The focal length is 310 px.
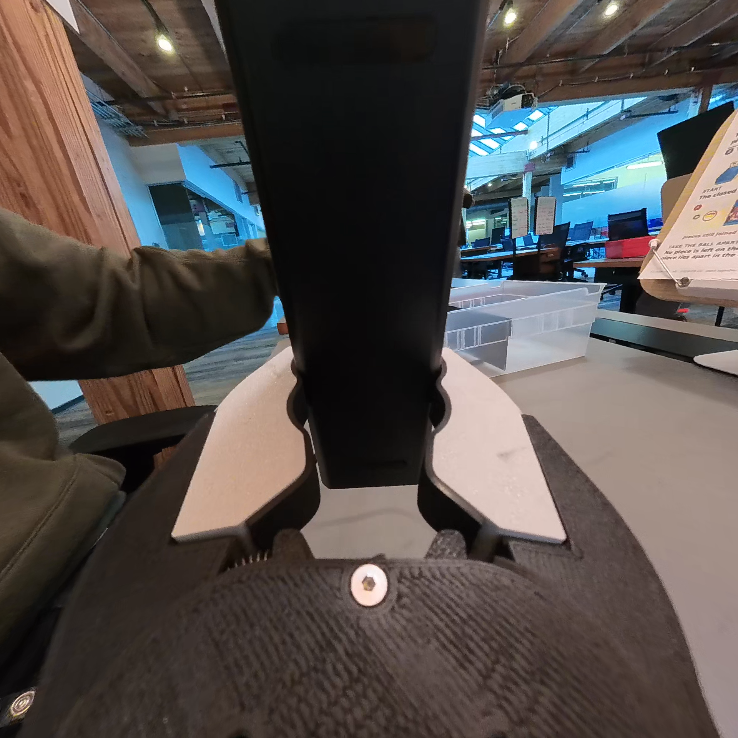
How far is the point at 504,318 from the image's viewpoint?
15.30 inches

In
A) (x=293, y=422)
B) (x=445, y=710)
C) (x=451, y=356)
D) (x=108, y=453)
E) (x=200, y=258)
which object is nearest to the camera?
(x=445, y=710)

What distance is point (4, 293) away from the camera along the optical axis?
268mm

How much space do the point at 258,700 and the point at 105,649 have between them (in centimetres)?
2.6

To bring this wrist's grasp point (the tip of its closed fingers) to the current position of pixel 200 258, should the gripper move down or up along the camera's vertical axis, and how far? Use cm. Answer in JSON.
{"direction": "up", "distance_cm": 12.0}

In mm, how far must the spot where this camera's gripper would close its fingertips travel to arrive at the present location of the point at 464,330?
266

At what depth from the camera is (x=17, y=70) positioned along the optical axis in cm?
58.0

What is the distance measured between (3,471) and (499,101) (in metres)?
6.128

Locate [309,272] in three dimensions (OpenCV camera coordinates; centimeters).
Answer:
(-1.6, -2.6, 8.3)

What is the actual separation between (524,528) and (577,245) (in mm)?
5732

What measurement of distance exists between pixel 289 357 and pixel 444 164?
78mm

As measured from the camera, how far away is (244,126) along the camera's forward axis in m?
0.065

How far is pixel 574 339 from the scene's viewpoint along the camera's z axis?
43.3cm

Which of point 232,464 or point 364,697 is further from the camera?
point 232,464

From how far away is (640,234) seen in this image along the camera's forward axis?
3.524m

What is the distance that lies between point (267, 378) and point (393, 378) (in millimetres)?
43

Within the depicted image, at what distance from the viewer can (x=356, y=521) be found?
0.711 ft

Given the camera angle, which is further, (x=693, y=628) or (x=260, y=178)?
(x=693, y=628)

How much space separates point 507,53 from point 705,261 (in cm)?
619.8

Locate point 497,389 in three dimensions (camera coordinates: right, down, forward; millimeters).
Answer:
(42, 7, 101)

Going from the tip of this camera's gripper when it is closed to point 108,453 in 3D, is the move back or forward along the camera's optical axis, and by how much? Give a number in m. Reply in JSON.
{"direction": "forward", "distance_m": 0.251}

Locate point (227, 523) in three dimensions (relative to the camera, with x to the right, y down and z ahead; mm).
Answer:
(-29, 31, 62)

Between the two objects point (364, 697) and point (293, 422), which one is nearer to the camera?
point (364, 697)

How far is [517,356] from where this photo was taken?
0.420 m

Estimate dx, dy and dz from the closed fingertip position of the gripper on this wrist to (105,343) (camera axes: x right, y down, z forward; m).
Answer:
(-0.276, -0.019, 0.179)

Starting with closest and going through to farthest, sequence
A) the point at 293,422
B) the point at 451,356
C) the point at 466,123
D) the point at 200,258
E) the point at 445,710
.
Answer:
the point at 445,710, the point at 466,123, the point at 293,422, the point at 451,356, the point at 200,258

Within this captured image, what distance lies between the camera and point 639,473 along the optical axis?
0.225m
